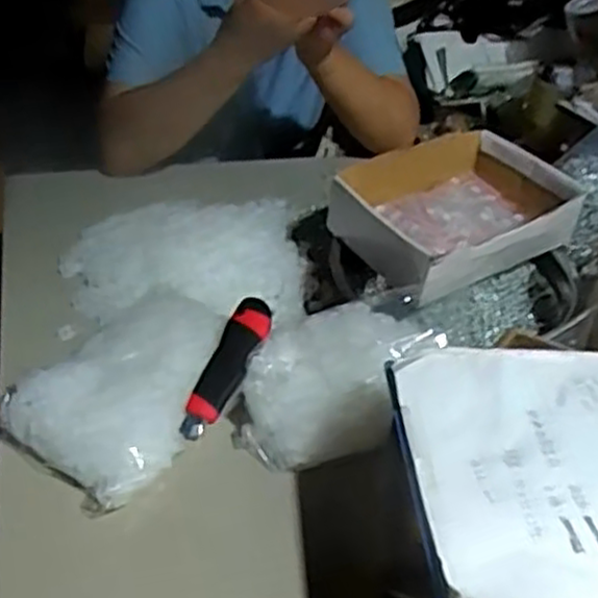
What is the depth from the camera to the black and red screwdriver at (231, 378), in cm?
71.5
